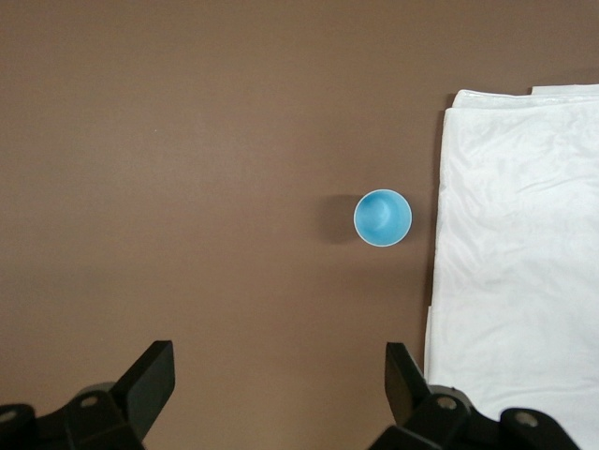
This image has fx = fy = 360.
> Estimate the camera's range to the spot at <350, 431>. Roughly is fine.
24 in from the camera.
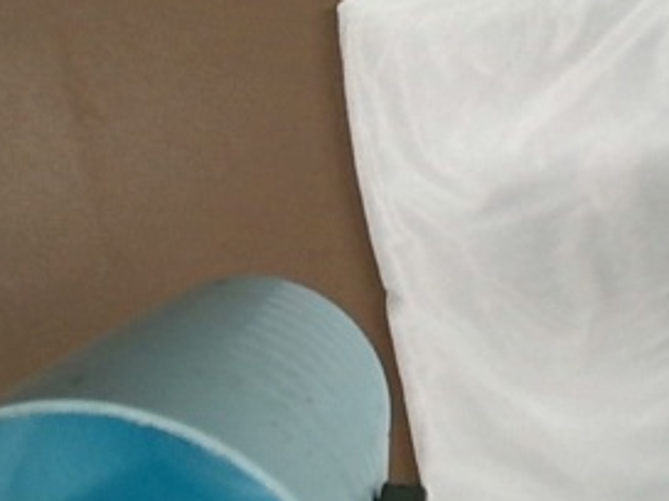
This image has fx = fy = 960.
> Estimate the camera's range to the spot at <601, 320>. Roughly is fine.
15 in from the camera.
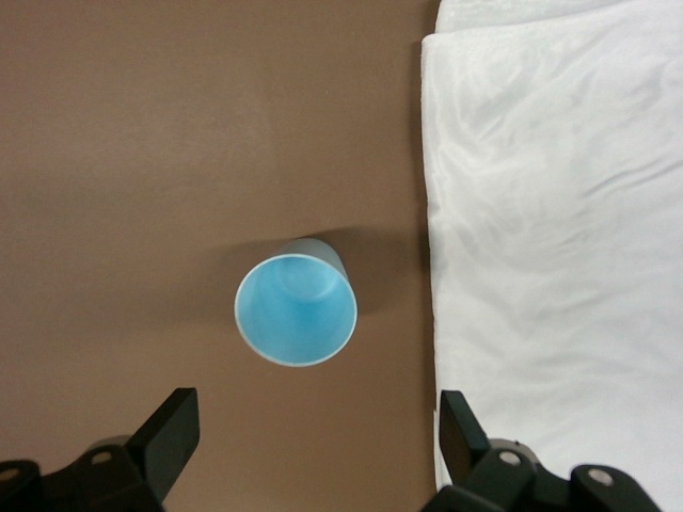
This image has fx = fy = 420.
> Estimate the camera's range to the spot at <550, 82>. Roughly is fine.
11 in from the camera.
